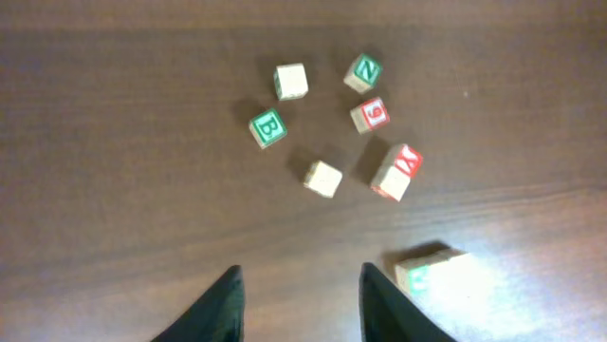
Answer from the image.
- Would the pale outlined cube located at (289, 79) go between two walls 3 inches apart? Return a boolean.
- True
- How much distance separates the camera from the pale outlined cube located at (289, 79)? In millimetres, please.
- Approximately 342 millimetres.
